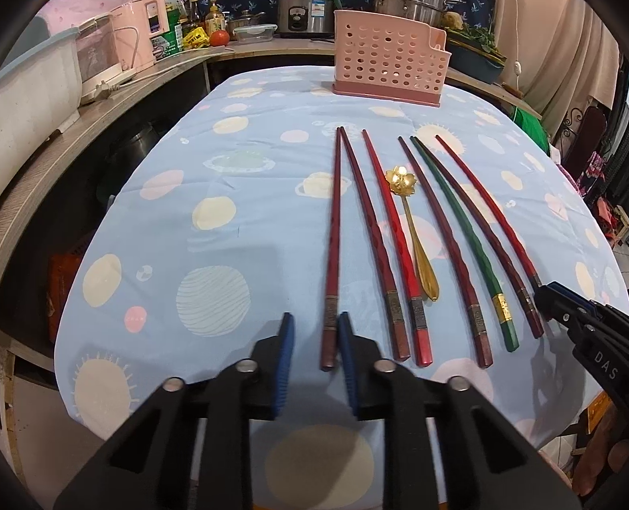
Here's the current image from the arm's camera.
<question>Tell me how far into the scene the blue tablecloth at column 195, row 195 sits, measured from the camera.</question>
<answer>18.6cm.</answer>
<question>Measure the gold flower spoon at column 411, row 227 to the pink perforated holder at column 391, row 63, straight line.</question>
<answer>29.2cm.</answer>
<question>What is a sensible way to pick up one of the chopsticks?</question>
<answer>Grip it gently around the middle</answer>
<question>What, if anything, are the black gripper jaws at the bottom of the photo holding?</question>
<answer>Nothing</answer>
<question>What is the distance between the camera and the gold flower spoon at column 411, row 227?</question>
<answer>16.9cm.</answer>
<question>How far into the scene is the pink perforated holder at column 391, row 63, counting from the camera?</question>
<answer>27.5cm.</answer>
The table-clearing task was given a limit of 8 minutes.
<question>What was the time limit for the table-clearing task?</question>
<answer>8 minutes</answer>
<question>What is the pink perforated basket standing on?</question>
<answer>The table with the spotted blue cloth</answer>
